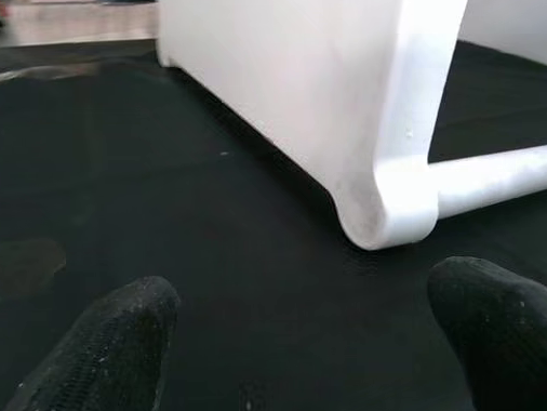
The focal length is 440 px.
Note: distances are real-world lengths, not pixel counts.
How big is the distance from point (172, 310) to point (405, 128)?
7.25 inches

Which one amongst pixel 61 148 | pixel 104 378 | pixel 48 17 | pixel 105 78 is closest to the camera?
pixel 104 378

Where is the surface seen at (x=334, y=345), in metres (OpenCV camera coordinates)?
(0.030, 0.067, 0.209)

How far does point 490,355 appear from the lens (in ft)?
0.252

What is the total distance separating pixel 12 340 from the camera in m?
0.211

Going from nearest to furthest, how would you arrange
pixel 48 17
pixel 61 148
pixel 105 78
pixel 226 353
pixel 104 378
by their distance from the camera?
pixel 104 378 → pixel 226 353 → pixel 61 148 → pixel 105 78 → pixel 48 17

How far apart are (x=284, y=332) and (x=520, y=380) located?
0.505 ft

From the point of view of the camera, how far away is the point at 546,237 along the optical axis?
288mm

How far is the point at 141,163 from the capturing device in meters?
0.368

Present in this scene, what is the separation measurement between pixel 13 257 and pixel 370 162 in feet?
0.720

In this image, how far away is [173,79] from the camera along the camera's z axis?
0.575 meters

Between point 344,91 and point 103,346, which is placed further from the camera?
point 344,91

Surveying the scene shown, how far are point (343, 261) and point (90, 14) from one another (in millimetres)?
1216

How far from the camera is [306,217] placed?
0.970 feet

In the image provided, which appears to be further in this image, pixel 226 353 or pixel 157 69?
pixel 157 69

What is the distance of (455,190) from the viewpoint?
0.876 feet

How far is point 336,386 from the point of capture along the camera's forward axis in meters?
0.190

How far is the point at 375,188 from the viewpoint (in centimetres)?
25.4

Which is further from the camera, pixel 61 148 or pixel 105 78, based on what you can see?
pixel 105 78

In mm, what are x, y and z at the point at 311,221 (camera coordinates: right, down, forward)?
(26, 10, 291)

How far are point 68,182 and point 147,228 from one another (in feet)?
0.321

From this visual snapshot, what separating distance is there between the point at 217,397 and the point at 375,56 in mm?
190

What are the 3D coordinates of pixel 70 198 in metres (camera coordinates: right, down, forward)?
(-0.147, -0.005, 0.321)
